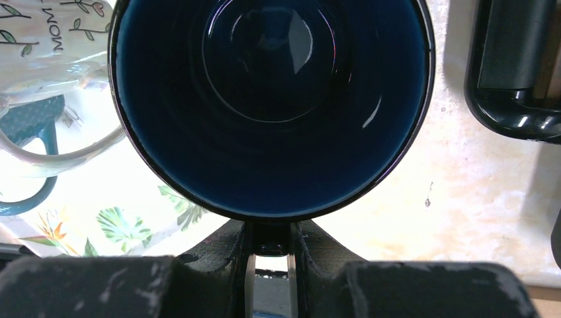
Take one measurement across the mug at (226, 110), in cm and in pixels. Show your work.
True span ~ 9.4 cm
Endpoints: (118, 110), (426, 110)
Span in the image = 426 - 118 = 308 px
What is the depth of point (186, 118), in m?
0.114
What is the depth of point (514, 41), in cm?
12.4
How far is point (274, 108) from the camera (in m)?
0.145
